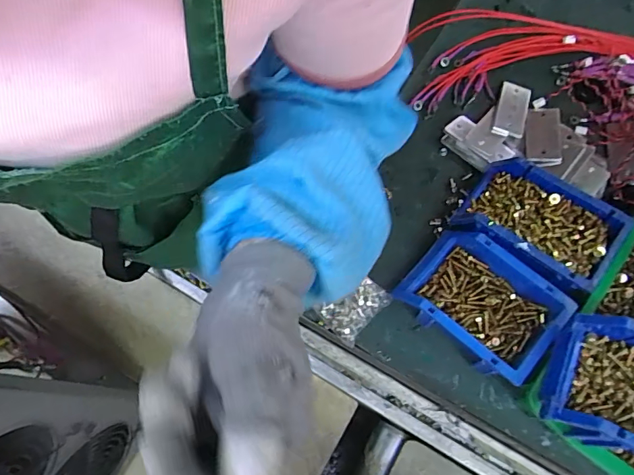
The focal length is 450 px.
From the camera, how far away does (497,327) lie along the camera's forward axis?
47.7 cm

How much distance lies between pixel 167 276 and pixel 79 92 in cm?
41.8

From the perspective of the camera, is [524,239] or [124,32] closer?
[124,32]

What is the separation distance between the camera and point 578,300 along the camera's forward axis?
452mm

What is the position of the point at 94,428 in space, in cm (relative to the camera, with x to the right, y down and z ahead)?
(-19.1, 16.5, 38.6)

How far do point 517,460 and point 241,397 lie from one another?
1.378 ft

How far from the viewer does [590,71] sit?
0.611 metres

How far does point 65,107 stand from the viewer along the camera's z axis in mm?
198

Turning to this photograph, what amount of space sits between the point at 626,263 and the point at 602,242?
4.5 cm

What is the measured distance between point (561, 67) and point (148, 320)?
0.665 meters

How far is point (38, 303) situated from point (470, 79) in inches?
25.94

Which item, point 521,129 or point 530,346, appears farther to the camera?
point 521,129

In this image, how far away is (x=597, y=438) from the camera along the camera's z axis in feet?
1.170

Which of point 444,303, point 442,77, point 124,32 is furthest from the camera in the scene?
point 442,77

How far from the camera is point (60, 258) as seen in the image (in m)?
0.603

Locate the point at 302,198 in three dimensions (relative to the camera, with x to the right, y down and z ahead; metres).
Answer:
(-0.009, -0.023, 0.266)

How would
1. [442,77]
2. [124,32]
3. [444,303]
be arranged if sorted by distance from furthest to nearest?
1. [442,77]
2. [444,303]
3. [124,32]

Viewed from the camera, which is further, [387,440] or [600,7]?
[600,7]

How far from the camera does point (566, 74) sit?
625 millimetres

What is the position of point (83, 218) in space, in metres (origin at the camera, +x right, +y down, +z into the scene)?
(-0.201, -0.016, 0.385)

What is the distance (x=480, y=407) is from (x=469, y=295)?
12.2 centimetres

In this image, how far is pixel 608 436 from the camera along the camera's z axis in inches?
13.53

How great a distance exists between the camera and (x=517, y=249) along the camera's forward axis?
474mm
